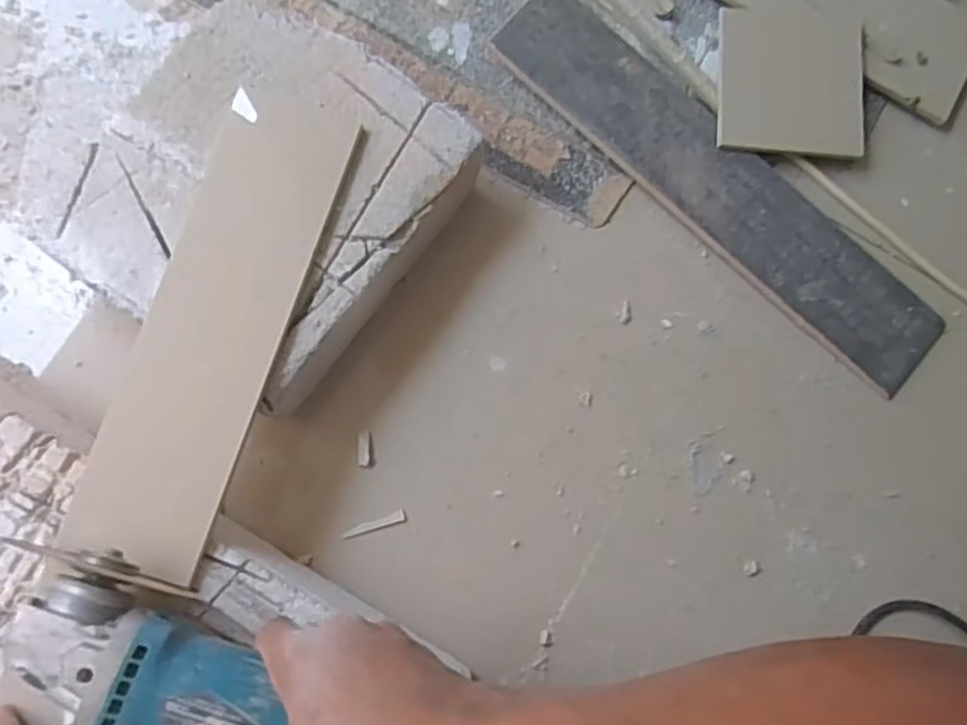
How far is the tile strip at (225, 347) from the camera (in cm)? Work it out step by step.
Edge pixels: (298, 108), (126, 562)
True size ~ 29.6 cm
Size in pixels = sqrt((298 - 126)**2 + (562 - 108)**2) = 485 px
Focal length ~ 740 px
Depth = focal length * true size / size in pixels = 740 * 29.6 / 485 = 45.2 cm
